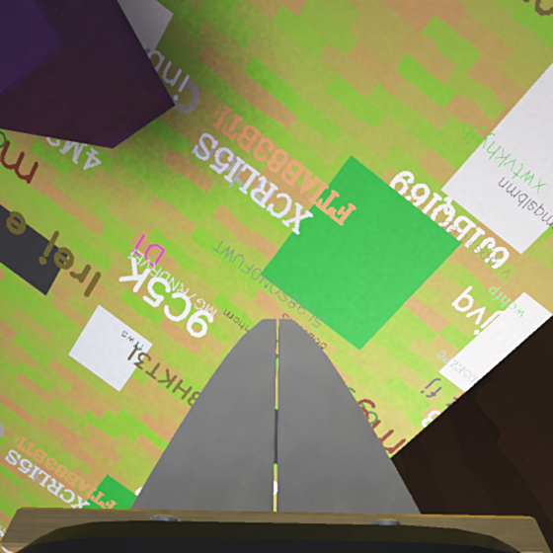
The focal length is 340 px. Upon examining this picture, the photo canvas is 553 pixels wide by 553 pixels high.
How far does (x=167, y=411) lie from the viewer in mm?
234

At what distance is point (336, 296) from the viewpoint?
0.646ft

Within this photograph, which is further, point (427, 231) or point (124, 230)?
point (124, 230)

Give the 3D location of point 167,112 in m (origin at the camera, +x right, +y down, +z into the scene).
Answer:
(-0.058, -0.088, 0.184)

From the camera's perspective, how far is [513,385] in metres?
0.47

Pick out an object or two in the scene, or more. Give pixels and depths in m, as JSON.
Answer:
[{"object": "box", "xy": [75, 72], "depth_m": 0.118}]

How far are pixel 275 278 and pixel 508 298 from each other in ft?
0.41

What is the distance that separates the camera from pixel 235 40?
17.1 centimetres

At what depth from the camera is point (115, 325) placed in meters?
0.22

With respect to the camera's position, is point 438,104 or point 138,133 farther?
point 138,133

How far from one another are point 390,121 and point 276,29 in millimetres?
72

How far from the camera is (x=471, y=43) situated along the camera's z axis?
0.16 metres

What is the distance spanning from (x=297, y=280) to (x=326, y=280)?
0.02 meters

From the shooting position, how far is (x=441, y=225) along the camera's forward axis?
0.18 m

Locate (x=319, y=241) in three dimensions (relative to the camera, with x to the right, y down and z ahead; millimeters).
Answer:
(24, -19, 190)

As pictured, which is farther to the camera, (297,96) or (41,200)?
(41,200)

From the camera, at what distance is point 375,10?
0.524 feet
